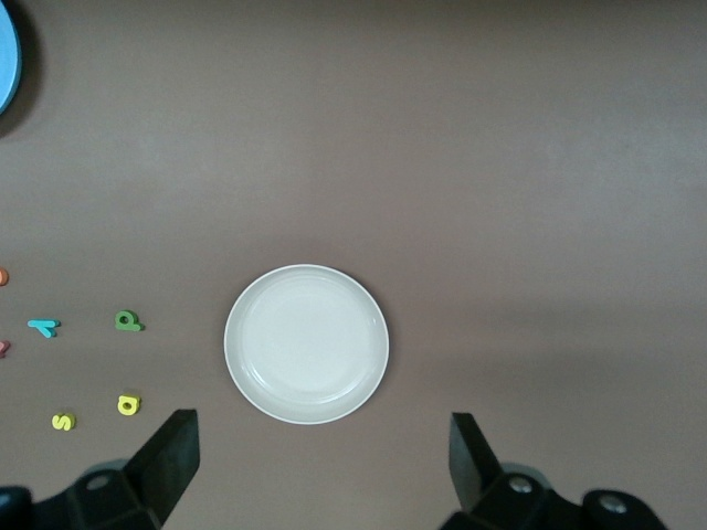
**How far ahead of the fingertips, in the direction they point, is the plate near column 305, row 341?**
The plate near column 305, row 341: 0.363 meters.

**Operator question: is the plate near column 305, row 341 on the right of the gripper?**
No

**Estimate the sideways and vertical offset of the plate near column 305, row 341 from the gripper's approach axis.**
Move the gripper 0.049 meters to the left and 0.076 meters down.

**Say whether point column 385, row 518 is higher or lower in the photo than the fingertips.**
Point column 385, row 518 is lower in the photo.

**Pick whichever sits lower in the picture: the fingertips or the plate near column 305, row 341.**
The fingertips are lower in the picture.

